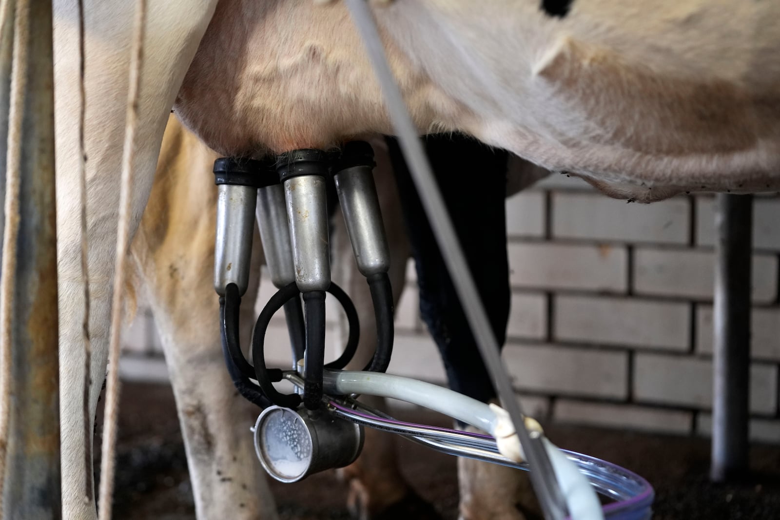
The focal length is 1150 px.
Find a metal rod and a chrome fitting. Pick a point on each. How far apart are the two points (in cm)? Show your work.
Metal rod: pixel (731, 337), depth: about 216.7 cm
Chrome fitting: pixel (304, 442), depth: about 126.2 cm
Offset in the image plane: about 73.7 cm
Depth offset = 216.7 - 126.2 = 90.5 cm
Total distance = sqrt(offset in the image plane^2 + depth offset^2) = sqrt(73.7^2 + 90.5^2) = 116.7 cm
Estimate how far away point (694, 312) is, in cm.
261.6
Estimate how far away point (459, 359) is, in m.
1.66
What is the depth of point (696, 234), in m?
2.59
